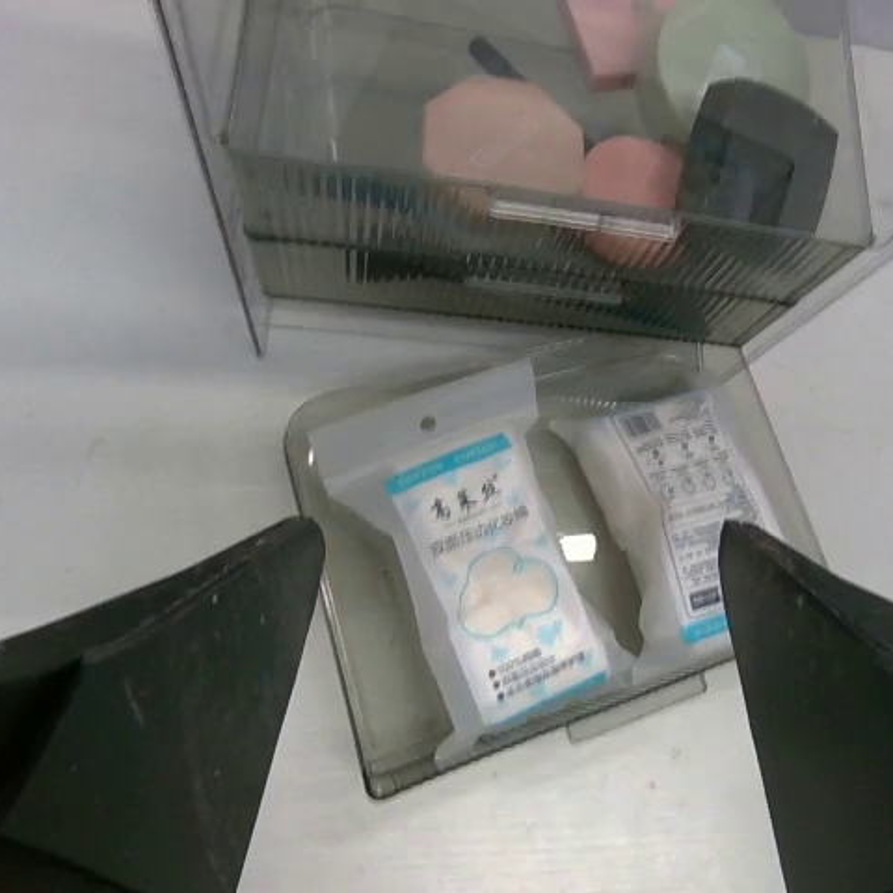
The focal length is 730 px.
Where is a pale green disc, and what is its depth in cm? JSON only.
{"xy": [733, 49], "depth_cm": 29.2}
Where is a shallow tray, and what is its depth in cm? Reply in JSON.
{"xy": [356, 633], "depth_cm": 34.8}
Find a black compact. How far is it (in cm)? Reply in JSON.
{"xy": [759, 147], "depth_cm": 27.7}
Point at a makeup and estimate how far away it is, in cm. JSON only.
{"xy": [518, 138], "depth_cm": 27.4}
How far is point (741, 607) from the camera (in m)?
0.133
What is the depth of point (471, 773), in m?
0.346
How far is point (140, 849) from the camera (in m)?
0.086
